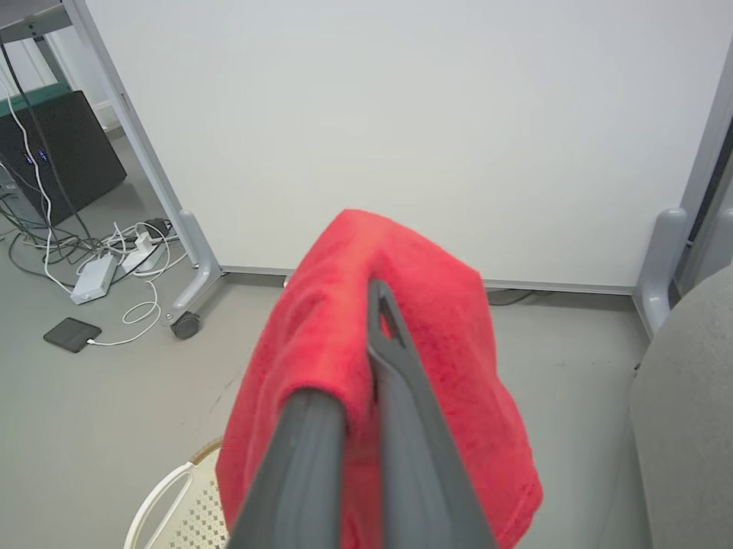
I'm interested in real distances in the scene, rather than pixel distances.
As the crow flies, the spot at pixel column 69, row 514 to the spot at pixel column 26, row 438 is 252 mm.
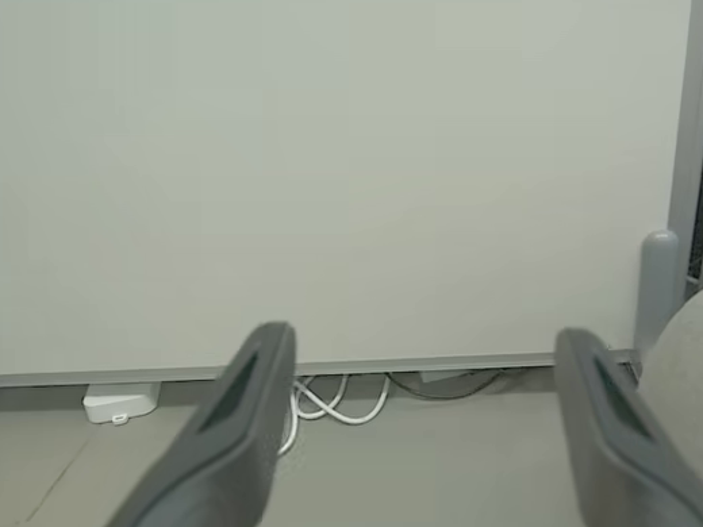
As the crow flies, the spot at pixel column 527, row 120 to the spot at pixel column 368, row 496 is 454 mm.
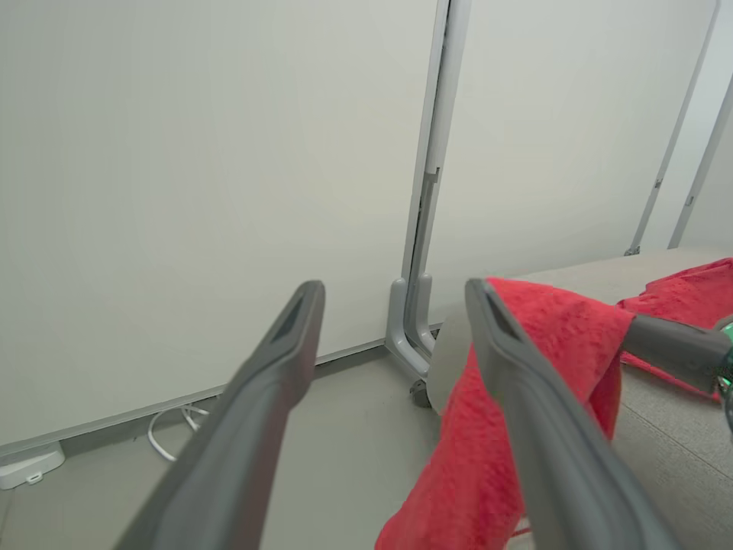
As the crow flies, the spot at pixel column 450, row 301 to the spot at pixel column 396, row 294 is 202 mm.
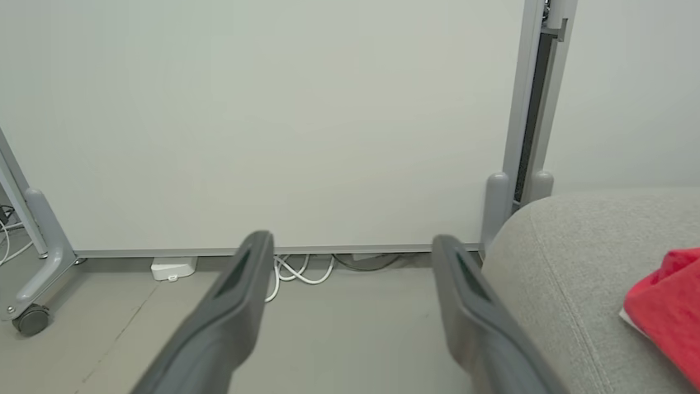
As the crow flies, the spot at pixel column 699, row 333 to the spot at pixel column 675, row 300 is 24 mm.
